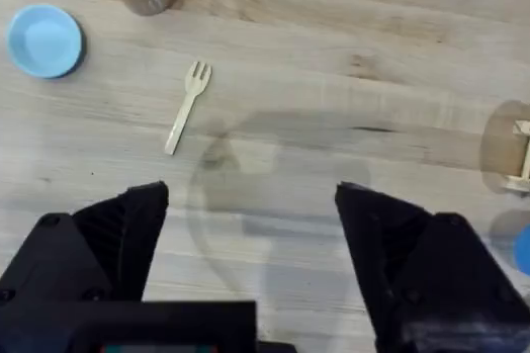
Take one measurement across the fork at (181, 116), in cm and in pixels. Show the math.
Actual size ≈ 11.5 cm
Opposite edges: (165, 153), (205, 62)
Apparent size = √((205 - 165)² + (153 - 62)²) = 99 px
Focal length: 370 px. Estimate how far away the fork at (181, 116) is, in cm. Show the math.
Distance = focal length · actual size / apparent size = 370 · 11.5 / 99 = 43.0 cm
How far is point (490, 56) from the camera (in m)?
0.447
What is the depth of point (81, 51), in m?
0.412
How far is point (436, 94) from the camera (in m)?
0.447
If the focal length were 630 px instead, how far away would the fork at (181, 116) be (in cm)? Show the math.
Distance = focal length · actual size / apparent size = 630 · 11.5 / 99 = 73.2 cm
